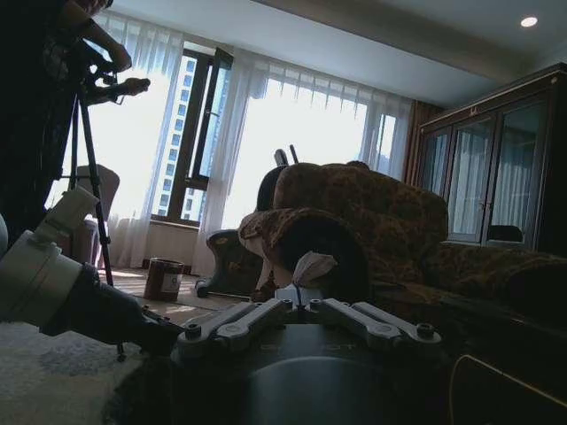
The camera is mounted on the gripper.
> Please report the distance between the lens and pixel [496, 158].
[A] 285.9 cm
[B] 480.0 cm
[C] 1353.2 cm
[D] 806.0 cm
[A]
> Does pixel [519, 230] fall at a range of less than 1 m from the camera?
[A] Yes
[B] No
[B]
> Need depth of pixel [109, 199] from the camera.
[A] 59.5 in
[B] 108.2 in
[B]
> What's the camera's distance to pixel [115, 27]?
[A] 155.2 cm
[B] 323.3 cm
[B]
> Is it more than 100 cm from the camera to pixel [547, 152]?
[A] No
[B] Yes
[B]
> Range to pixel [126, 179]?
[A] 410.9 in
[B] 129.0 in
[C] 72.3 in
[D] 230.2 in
[B]
